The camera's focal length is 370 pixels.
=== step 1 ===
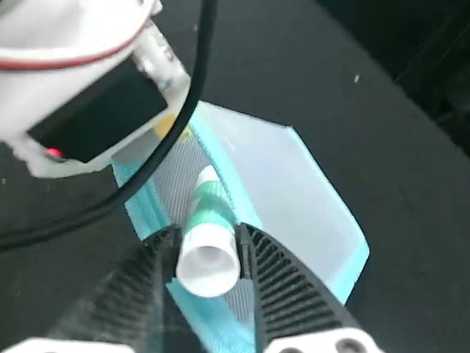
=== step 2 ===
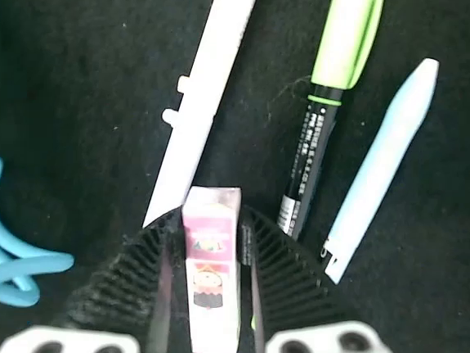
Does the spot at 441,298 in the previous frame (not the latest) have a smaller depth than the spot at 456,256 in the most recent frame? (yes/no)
no
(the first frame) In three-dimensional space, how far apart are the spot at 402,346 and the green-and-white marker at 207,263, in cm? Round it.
24 cm
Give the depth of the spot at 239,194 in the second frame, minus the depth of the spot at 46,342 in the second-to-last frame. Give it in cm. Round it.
6 cm
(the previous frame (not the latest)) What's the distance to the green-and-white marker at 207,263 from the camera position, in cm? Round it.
12 cm
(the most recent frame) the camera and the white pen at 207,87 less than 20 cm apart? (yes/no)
yes
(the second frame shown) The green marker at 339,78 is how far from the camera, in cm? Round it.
12 cm
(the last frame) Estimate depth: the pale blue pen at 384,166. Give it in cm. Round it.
13 cm
